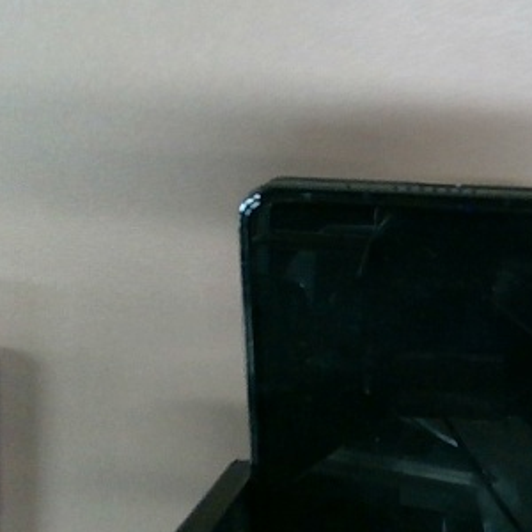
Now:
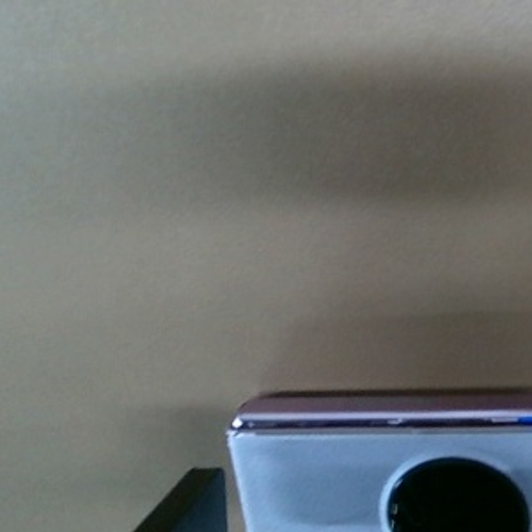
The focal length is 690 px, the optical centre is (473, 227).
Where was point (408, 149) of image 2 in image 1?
out of view
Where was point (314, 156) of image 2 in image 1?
out of view
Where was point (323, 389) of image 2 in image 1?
out of view
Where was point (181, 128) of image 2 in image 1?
out of view
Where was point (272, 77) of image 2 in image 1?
out of view
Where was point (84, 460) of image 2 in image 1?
out of view
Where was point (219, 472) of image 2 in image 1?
on the gripper
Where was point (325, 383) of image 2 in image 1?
out of view
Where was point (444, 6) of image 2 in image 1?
out of view
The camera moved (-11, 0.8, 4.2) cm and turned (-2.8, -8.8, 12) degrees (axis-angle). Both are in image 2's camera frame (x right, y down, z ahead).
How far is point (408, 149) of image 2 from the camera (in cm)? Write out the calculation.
Same point in image 1: out of view, so can't triangulate
Depth by eye ≈ 14.4 cm
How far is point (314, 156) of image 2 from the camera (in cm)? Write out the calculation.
Same point in image 1: out of view, so can't triangulate
Depth by eye ≈ 14.6 cm
